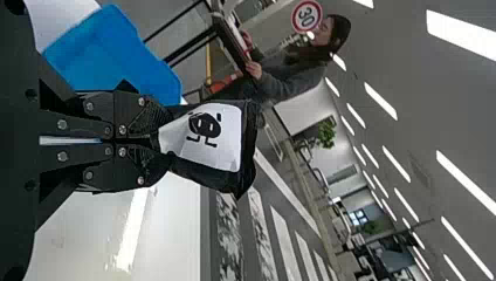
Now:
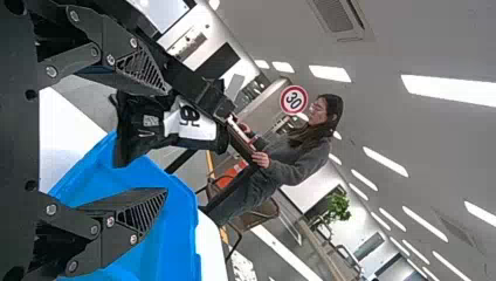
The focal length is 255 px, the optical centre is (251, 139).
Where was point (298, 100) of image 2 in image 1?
[311, 17]
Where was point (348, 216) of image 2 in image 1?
[331, 145]
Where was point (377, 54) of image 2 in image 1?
out of view
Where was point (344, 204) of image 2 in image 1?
[330, 134]
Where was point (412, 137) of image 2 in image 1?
[414, 82]
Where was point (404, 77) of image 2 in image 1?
[429, 14]
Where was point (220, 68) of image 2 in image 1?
out of view
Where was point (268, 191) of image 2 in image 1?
[256, 102]
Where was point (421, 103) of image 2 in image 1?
[436, 47]
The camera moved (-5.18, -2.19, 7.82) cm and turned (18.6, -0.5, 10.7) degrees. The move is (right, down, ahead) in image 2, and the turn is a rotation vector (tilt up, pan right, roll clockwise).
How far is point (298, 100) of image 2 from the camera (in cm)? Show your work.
Match in image 1: (311, 17)
Lens distortion: small
With the camera's turn undone = (311, 17) rotated by (-18.6, 0.5, -10.7) degrees = (293, 99)
Disparity in x = 293 - 298 = -5 px, too small to triangulate
Depth by eye ≈ 385.1 cm
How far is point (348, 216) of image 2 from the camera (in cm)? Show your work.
Match in image 1: (331, 145)
Lens distortion: small
With the camera's turn undone = (331, 145) rotated by (-18.6, 0.5, -10.7) degrees = (346, 215)
Disparity in x = 346 - 348 = -2 px, too small to triangulate
Depth by eye ≈ 674.8 cm
